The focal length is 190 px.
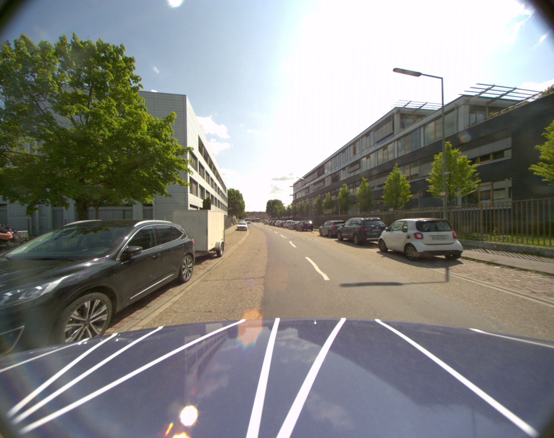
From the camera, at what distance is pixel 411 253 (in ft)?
22.9

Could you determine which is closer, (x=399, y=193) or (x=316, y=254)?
(x=316, y=254)

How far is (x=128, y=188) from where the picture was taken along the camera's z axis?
8.58m

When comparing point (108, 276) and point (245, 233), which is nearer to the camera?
point (108, 276)

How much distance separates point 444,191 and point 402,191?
6845 millimetres

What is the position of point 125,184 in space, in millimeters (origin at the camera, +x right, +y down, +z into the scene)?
(-7556, -1825, 9606)

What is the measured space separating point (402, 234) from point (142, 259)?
825 cm

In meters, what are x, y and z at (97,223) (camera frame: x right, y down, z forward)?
(-13.81, 0.19, 14.91)

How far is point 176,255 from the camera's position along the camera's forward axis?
15.3 feet

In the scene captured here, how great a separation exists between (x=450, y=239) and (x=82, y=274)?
951 cm

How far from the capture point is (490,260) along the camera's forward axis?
680 centimetres

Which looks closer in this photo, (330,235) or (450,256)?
(450,256)

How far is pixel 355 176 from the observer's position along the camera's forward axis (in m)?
35.4

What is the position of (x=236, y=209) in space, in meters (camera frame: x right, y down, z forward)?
(-16.52, -4.83, 78.14)

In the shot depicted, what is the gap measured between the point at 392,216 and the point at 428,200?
10767mm

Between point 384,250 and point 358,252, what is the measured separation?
1303mm

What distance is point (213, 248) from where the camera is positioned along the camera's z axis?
8.08 m

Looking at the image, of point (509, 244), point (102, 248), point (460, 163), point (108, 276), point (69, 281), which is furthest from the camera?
point (460, 163)

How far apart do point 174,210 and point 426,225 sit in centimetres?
2175

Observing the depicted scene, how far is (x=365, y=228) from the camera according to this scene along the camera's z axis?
10851mm

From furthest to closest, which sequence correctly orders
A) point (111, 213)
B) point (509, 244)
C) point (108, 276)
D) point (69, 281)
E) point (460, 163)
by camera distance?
point (111, 213)
point (460, 163)
point (509, 244)
point (108, 276)
point (69, 281)

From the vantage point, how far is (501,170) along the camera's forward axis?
1536 cm

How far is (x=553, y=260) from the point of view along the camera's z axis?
615cm
